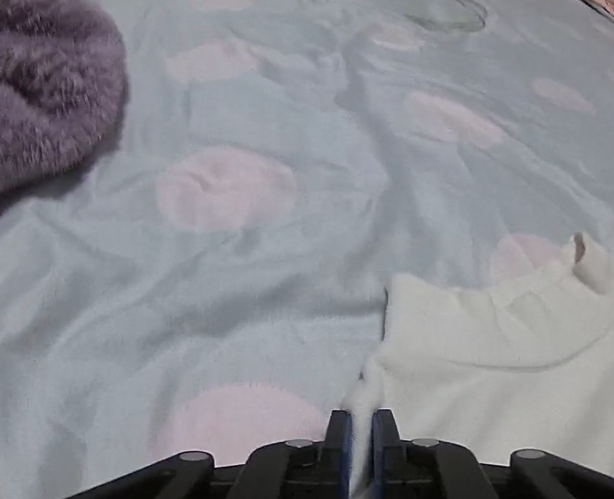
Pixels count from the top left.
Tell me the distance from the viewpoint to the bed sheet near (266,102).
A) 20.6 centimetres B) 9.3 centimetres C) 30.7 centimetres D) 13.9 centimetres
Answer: C) 30.7 centimetres
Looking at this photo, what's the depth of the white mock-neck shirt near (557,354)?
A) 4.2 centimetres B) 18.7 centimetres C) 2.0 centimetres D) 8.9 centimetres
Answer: B) 18.7 centimetres
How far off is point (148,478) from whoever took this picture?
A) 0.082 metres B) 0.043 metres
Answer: A) 0.082 metres
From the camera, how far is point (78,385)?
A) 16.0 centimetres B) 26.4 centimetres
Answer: A) 16.0 centimetres
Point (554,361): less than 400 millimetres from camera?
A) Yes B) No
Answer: A) Yes
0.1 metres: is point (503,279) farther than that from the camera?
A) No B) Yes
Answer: B) Yes
